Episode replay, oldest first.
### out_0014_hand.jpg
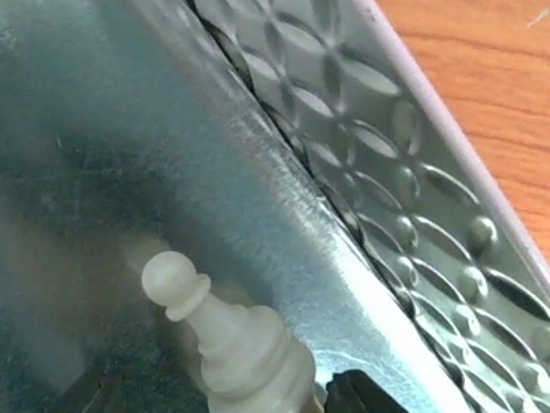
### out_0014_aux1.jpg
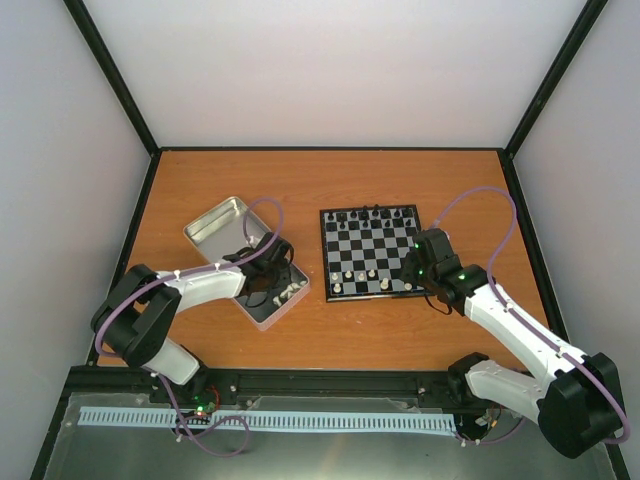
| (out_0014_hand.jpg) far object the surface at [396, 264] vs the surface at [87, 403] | the surface at [396, 264] |
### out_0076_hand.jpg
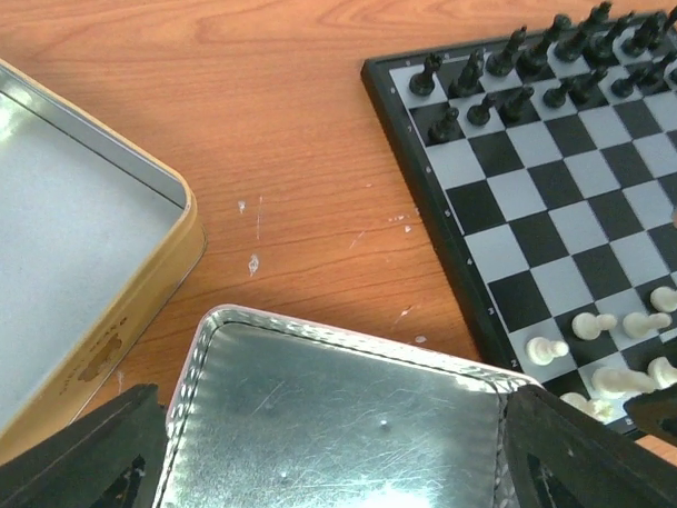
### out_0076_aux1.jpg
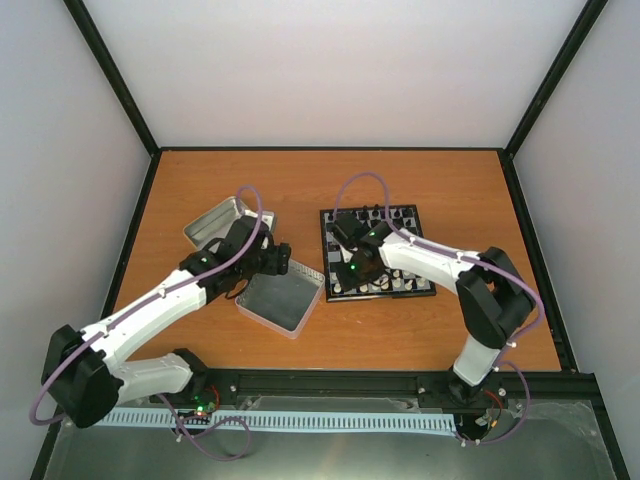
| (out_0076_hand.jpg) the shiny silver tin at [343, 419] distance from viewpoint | 23.5 cm |
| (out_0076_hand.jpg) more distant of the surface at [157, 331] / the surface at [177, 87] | the surface at [177, 87] |
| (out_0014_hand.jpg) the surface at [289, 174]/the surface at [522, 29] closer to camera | the surface at [289, 174] |
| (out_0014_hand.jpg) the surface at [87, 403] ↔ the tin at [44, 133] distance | 4.5 cm |
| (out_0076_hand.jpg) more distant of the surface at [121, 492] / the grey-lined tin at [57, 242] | the grey-lined tin at [57, 242] |
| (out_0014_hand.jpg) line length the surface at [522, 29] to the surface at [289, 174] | 6.4 cm |
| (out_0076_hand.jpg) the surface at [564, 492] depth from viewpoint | 8.0 cm |
